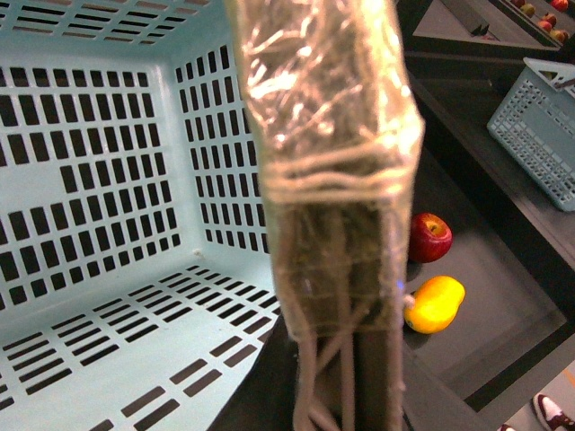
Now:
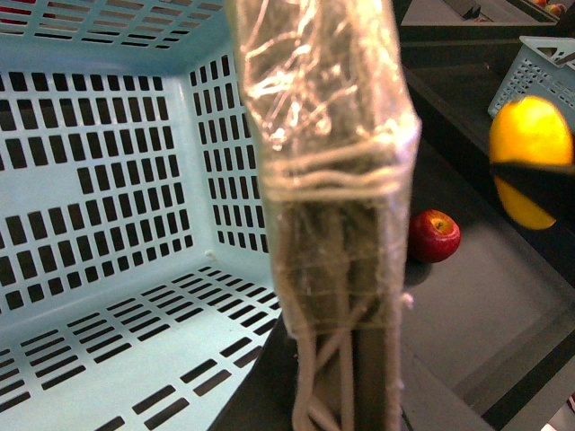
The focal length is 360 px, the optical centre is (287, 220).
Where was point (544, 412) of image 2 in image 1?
[512, 405]
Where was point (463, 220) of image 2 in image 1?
[454, 226]
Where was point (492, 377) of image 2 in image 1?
[469, 372]
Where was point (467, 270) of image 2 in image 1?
[455, 273]
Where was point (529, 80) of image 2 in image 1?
[529, 100]
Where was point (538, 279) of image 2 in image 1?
[519, 288]
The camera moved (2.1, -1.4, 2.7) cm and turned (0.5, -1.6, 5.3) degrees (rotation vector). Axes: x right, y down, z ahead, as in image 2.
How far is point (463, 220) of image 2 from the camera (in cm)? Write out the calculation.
Match in image 1: (454, 226)
Lens distortion: small
Without the rotation = (454, 226) rotated by (-0.5, 1.6, -5.3) degrees = (466, 213)
Disparity in y = 213 - 220 = -7 px, too small to triangulate
Depth ≈ 68.1 cm
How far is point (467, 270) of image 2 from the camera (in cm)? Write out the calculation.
Match in image 1: (455, 273)
Lens distortion: small
Without the rotation = (455, 273) rotated by (-0.5, 1.6, -5.3) degrees = (472, 261)
Disparity in y = 261 - 270 = -9 px, too small to triangulate
Depth ≈ 59.7 cm
